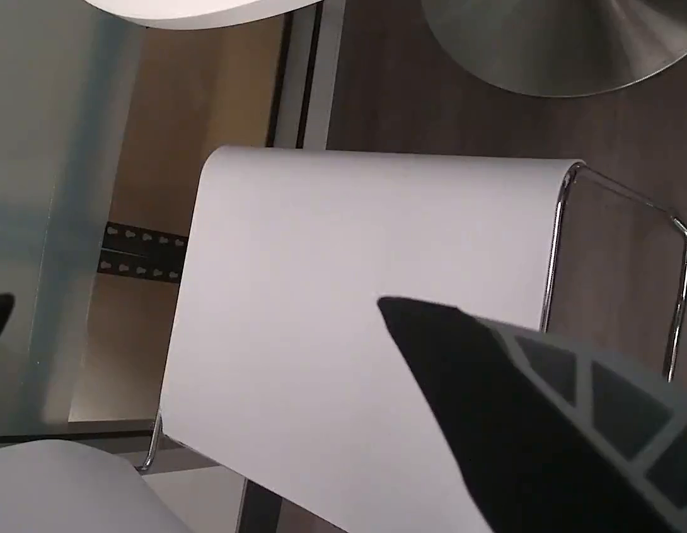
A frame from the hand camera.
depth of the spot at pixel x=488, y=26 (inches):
43.0
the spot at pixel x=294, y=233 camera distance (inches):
26.6
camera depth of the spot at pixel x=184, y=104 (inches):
42.0
